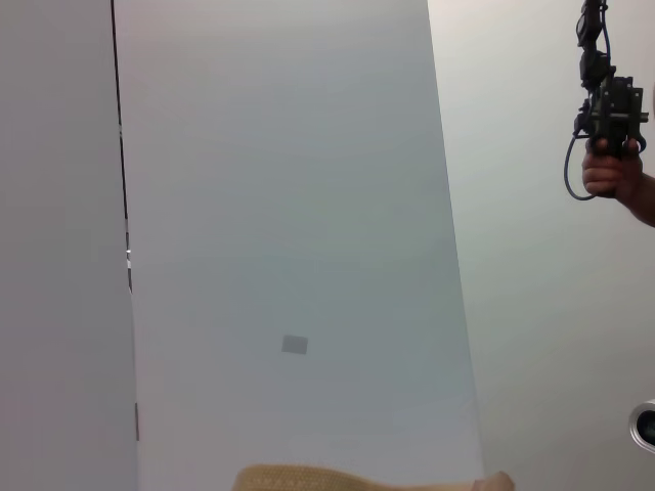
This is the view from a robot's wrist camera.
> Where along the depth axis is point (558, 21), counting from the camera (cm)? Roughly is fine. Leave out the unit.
144
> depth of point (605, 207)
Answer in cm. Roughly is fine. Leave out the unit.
138
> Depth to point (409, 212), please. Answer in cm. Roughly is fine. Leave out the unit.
74
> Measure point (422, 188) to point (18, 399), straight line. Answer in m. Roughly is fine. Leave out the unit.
0.48
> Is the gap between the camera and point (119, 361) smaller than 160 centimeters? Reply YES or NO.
YES
